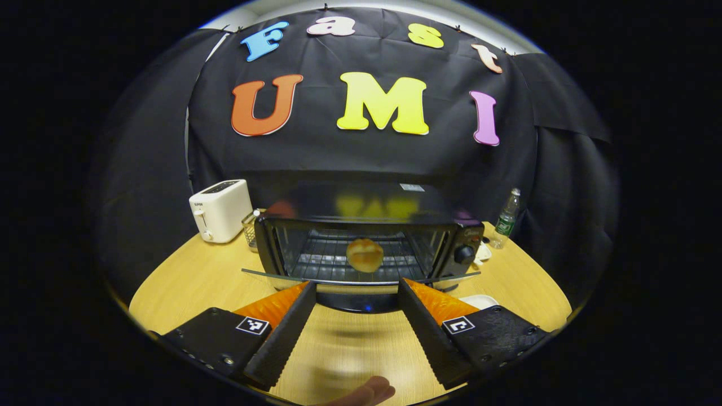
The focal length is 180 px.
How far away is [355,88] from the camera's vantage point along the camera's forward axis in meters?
0.51

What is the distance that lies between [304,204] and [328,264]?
15.2 centimetres

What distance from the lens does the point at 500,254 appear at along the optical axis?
382 millimetres

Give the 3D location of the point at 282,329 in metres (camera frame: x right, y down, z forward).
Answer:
(-0.040, 0.073, 0.067)

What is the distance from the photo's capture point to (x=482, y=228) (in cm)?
21.1

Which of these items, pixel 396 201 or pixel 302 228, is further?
pixel 396 201

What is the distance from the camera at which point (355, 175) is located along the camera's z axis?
0.61m

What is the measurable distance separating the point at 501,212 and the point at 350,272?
46.1 cm

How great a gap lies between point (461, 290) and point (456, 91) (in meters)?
0.79

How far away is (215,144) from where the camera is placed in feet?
1.70

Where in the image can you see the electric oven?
(367, 237)

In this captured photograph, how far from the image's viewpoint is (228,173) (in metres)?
0.57

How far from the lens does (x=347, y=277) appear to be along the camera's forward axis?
0.29m

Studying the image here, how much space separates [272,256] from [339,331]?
0.550 ft

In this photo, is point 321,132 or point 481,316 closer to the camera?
point 481,316

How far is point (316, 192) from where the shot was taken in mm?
302

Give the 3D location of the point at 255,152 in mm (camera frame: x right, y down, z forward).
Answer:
(-374, -224, 555)

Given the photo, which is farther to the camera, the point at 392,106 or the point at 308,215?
the point at 392,106
